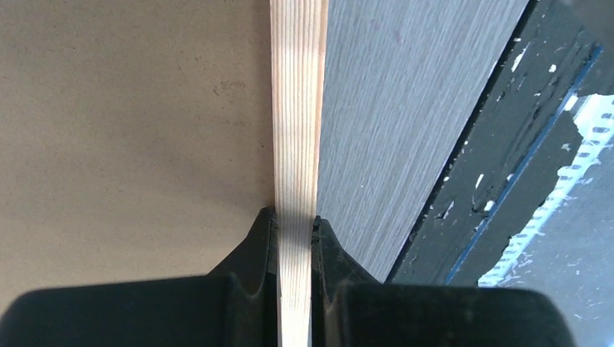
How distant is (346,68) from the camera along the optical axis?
0.645 feet

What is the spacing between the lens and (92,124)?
0.18 meters

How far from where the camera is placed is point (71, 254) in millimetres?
223

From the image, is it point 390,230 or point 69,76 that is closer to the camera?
point 69,76

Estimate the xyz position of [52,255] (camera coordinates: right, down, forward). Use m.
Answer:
(-0.158, 0.051, 0.221)

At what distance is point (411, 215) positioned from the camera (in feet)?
0.92

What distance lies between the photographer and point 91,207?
20.5 cm

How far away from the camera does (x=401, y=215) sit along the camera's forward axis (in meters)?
0.28

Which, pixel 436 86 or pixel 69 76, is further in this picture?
pixel 436 86

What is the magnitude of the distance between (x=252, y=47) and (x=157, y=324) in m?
0.16

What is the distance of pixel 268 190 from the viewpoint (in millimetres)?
227

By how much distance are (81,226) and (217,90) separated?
0.394 ft

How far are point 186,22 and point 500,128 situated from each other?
208 mm

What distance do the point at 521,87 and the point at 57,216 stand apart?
11.50 inches

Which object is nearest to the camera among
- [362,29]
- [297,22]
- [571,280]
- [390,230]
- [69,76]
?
[297,22]

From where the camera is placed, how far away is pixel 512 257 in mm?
346

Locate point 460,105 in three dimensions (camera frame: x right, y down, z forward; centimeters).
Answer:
(9.7, -4.3, 22.8)

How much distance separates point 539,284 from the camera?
0.39 metres

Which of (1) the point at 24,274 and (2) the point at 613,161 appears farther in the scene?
(2) the point at 613,161

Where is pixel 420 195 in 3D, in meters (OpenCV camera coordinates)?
(0.085, 0.016, 0.269)

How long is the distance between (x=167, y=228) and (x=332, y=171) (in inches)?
4.39

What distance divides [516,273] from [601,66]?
220mm

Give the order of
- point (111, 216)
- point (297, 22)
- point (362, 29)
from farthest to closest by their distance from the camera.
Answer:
point (111, 216) > point (362, 29) > point (297, 22)
